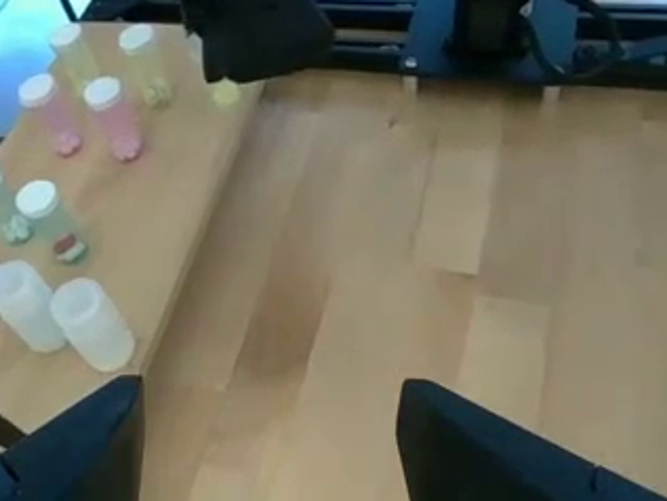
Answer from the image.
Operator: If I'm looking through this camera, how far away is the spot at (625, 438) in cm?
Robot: 41.1 centimeters
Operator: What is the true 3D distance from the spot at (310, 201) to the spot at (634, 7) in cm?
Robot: 30.7 centimeters
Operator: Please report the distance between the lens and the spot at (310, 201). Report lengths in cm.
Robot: 52.8 centimeters
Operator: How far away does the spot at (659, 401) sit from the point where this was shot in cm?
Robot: 42.3 centimeters
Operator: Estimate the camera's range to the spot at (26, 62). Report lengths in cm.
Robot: 210.2 centimeters
